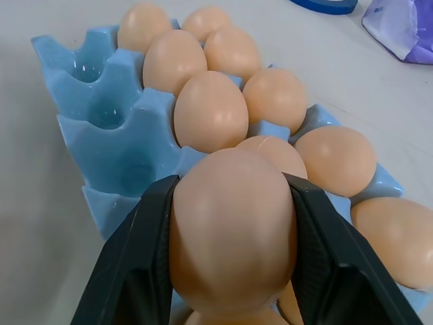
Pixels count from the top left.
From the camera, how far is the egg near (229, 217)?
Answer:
0.066 metres.
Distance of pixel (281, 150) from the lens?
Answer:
0.112 metres.
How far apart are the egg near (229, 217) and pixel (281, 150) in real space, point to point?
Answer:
0.056 metres.
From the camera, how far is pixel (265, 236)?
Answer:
0.066 metres.
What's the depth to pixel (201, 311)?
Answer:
0.071 metres.
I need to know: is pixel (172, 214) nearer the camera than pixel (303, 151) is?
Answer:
Yes.
